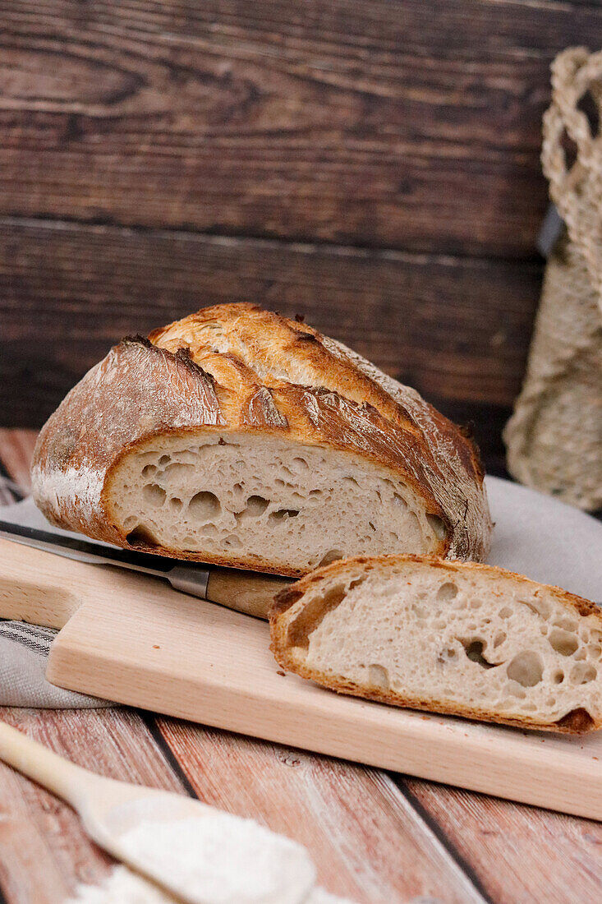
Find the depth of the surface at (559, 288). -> Roughly 93.8cm from the viewpoint.
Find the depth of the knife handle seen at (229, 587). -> Roughly 67.1cm from the viewpoint.
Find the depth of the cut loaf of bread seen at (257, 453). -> Roughly 64.2cm from the viewpoint.
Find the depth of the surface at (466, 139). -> Roughly 98.8cm from the viewpoint.
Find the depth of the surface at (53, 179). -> Roughly 98.6cm from the viewpoint.
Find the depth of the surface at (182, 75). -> Roughly 95.9cm from the viewpoint.
